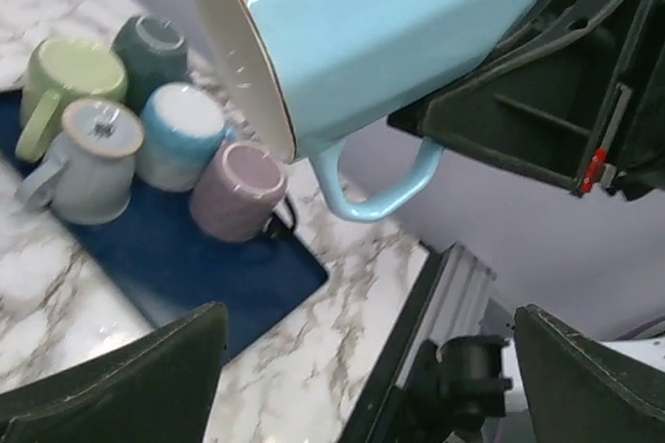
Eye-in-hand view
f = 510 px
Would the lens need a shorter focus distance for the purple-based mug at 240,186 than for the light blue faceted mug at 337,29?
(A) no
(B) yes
A
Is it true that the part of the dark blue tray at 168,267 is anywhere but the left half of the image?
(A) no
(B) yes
A
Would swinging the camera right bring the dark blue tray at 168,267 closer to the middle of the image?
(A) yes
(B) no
B
